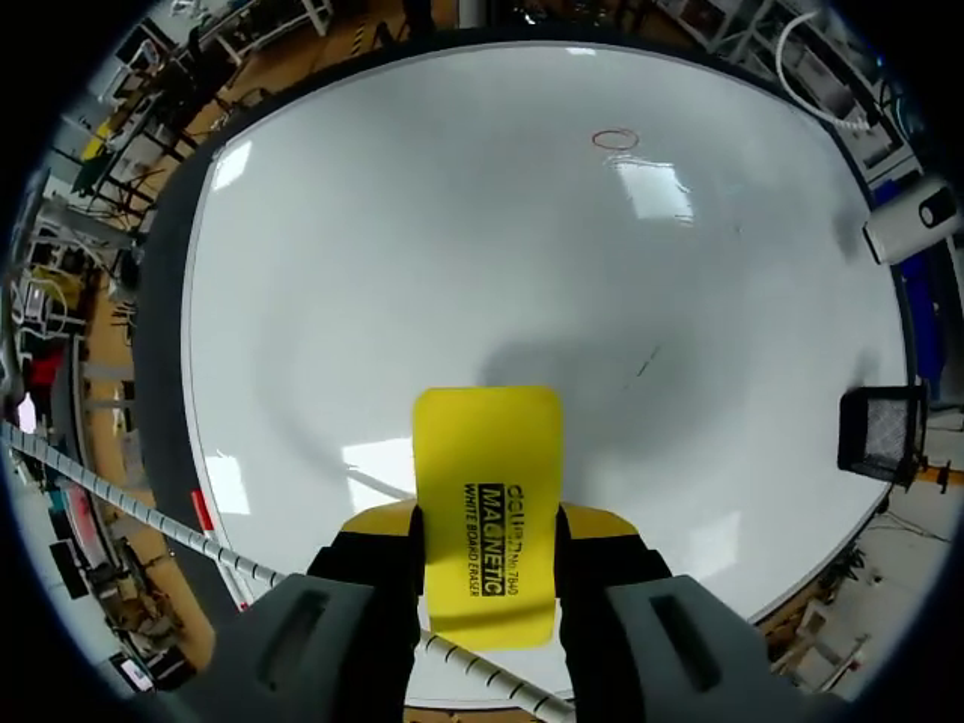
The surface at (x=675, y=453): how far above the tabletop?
~0.0 inches
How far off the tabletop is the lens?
~6.5 inches
